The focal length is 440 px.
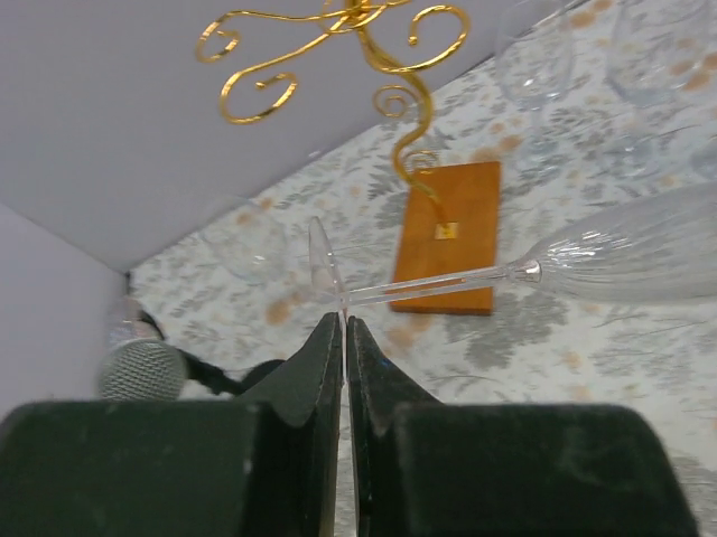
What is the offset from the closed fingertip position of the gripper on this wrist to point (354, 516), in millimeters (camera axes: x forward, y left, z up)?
(298, -6, -232)

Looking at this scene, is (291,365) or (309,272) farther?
(309,272)

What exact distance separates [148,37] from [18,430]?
63.2cm

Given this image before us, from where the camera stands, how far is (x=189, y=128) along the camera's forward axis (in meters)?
0.642

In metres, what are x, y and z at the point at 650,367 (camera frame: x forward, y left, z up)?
(0.412, -0.285, -0.090)

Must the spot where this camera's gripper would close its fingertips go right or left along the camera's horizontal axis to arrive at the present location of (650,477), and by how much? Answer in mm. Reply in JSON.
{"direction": "right", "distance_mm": 23}

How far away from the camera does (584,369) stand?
433mm

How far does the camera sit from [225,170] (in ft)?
2.342

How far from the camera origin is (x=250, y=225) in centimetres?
72.0

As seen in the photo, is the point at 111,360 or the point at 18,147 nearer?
the point at 111,360

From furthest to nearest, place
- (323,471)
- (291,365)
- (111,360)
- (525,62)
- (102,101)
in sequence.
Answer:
(102,101) → (525,62) → (111,360) → (291,365) → (323,471)

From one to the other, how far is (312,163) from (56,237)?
0.425m

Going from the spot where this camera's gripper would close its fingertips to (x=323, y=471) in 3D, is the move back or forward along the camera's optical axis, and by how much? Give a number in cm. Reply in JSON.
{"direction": "back", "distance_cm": 9.4}

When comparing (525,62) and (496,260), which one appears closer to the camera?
(525,62)

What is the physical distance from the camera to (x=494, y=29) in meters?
0.695

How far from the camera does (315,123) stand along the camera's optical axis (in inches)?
27.92

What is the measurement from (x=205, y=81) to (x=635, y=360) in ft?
2.025

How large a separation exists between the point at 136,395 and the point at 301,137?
0.548m

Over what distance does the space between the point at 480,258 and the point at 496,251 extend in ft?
0.077

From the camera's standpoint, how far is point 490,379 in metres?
0.463

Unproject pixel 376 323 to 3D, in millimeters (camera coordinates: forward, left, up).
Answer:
(547, -34, -64)

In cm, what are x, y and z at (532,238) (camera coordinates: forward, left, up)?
(52.2, -21.8, 4.0)

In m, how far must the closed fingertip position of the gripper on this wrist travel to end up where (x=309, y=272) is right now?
0.483

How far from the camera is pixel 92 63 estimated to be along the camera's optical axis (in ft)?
1.766

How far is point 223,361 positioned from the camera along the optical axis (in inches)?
23.99

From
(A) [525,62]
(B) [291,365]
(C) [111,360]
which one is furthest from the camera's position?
(A) [525,62]

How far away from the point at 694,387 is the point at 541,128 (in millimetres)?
366
